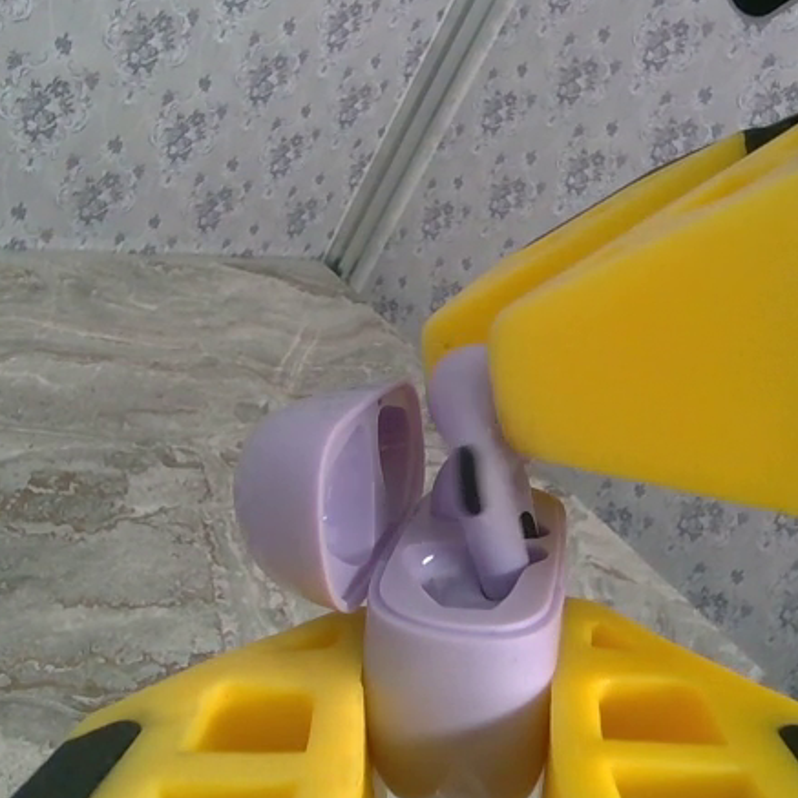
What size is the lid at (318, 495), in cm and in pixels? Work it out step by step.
True size ~ 2.4 cm
Edges: (274, 578), (378, 387)
Size in pixels = sqrt((378 - 274)**2 + (578 - 387)**2) = 217 px
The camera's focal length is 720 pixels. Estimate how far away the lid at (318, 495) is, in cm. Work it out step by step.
Distance from the camera = focal length * true size / size in pixels = 720 * 2.4 / 217 = 8.0 cm
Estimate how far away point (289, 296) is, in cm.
68.1
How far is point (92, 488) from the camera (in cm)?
38.3
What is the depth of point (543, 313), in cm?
7.1
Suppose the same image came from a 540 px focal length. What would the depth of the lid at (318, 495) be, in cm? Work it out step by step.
Distance from the camera = focal length * true size / size in pixels = 540 * 2.4 / 217 = 6.0 cm
